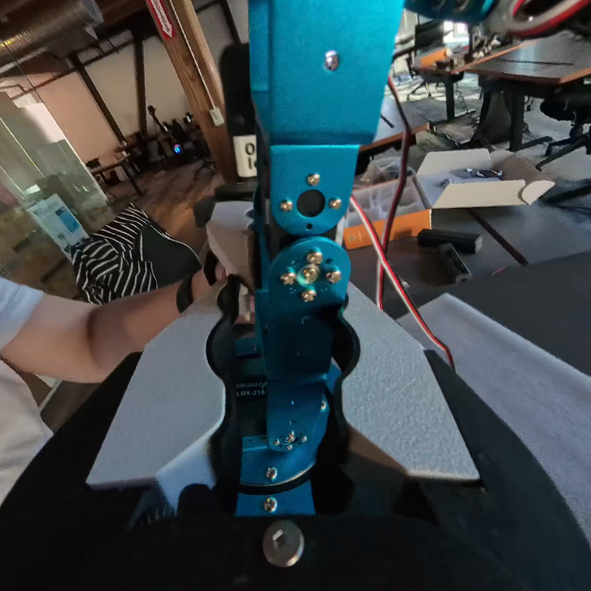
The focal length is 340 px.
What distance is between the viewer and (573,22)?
0.305ft

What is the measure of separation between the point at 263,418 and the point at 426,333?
231 millimetres

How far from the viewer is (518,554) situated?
0.052 m

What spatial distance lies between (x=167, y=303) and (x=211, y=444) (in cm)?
30.0

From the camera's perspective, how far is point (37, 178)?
282.1cm

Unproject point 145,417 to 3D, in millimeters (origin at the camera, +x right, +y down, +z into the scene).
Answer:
(-33, 27, 72)

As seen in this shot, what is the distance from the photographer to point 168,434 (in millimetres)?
69

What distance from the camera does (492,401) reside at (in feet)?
0.866

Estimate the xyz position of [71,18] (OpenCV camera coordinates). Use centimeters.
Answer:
(-303.4, -371.5, 465.5)

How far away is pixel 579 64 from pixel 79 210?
3.811 metres

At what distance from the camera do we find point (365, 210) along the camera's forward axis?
1.294 metres

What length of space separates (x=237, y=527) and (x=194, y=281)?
0.888ft

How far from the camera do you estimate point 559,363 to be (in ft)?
0.897

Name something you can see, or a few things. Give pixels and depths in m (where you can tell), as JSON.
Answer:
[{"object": "open cardboard box", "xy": [475, 181]}, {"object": "foam sheet", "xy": [542, 404], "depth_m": 0.251}]

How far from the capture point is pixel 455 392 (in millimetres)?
80
